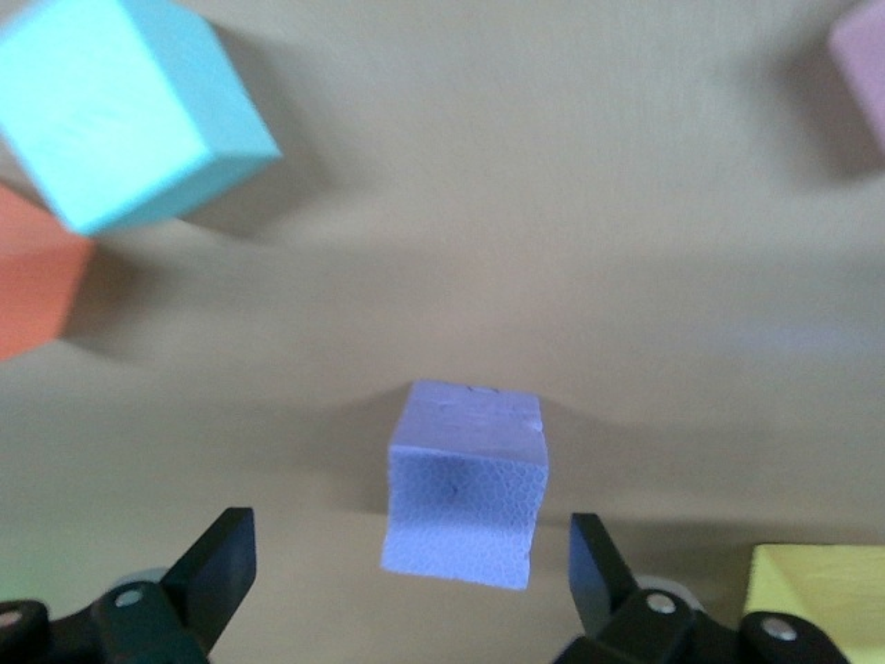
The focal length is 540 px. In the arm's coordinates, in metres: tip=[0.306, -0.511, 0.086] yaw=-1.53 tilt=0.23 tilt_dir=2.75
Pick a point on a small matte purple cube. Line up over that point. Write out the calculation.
Small matte purple cube: pixel (465, 482)
Where the gripper would land: (424, 491)
Offset right in the picture ~ 0.014 m
Offset up in the picture ~ 0.004 m
Picture right, in the arm's axes = (cos(yaw), sin(yaw)) = (cos(-1.53), sin(-1.53)) = (0.041, -0.999)
Picture up, in the arm's axes = (-sin(yaw), cos(yaw)) = (0.999, 0.041)
Move = offset right * picture right + offset up * picture up = 0.014 * (0.041, -0.999) + 0.004 * (0.999, 0.041) = (0.005, -0.014) m
Goal = tip + move = (0.306, -0.511) + (0.005, -0.014) = (0.311, -0.525) m
Length of the move = sqrt(0.005**2 + (-0.014)**2) = 0.015 m
Lined up before the move (within 0.02 m)? 0.015 < 0.02, so yes
